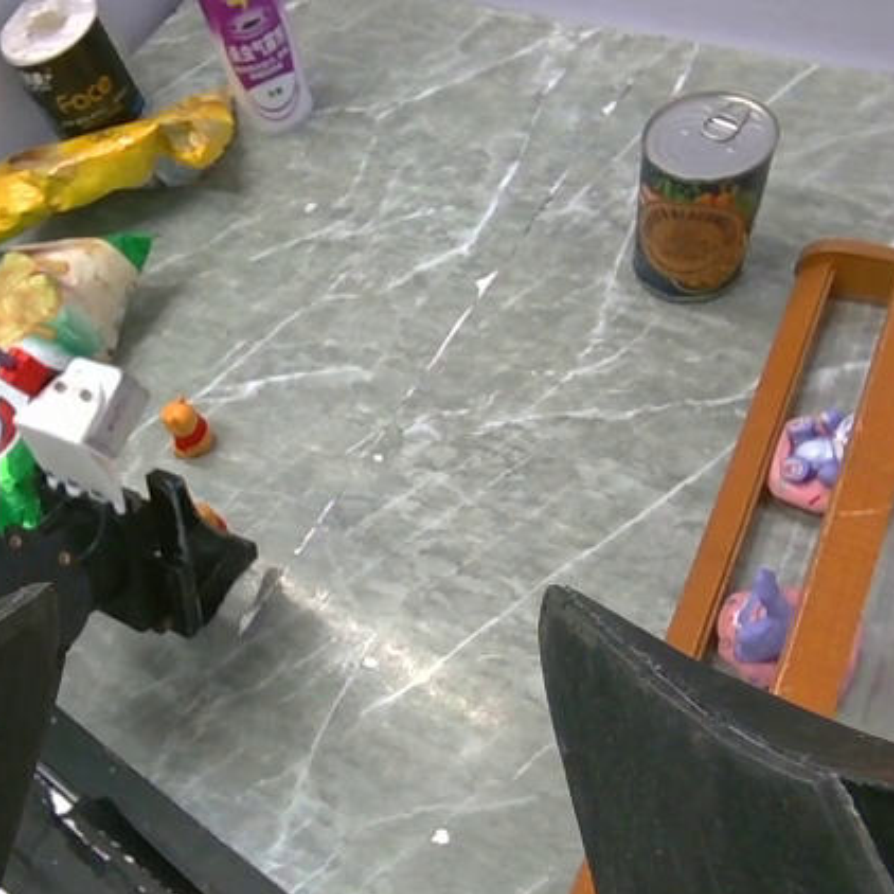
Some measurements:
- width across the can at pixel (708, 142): 7.3 centimeters.
